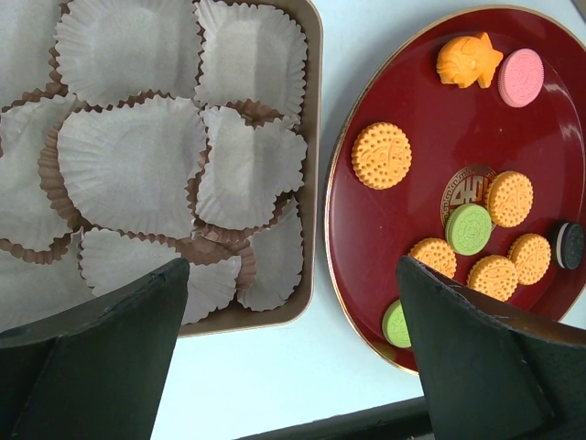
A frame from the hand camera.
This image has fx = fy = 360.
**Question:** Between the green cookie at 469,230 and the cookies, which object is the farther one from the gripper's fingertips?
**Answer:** green cookie

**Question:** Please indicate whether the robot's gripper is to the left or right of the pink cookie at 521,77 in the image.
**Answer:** left

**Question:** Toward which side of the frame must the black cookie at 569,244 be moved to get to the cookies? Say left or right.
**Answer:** left

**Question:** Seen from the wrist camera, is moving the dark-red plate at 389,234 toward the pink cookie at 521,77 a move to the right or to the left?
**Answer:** right

